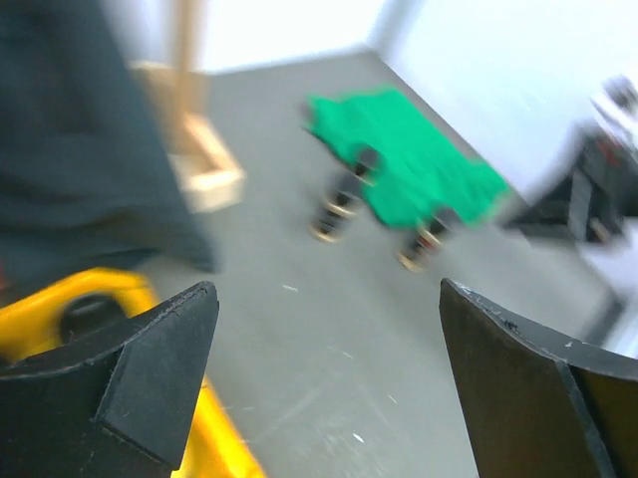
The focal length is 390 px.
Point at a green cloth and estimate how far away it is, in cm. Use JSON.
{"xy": [424, 174], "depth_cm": 65.6}
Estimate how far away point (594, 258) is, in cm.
70.9
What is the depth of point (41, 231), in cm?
32.4
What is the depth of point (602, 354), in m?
0.079
